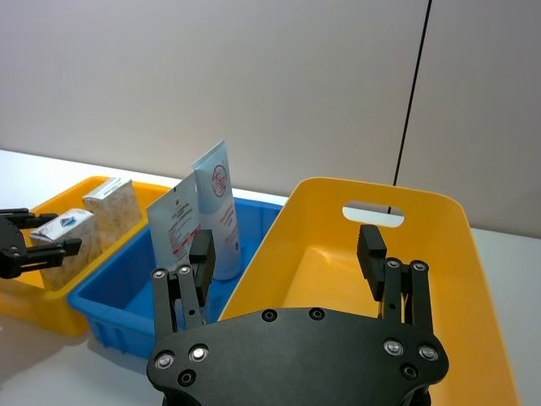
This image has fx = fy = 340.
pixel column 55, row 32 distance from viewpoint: 25 inches
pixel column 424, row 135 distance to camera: 20 inches
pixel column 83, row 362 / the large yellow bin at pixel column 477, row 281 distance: 15 inches
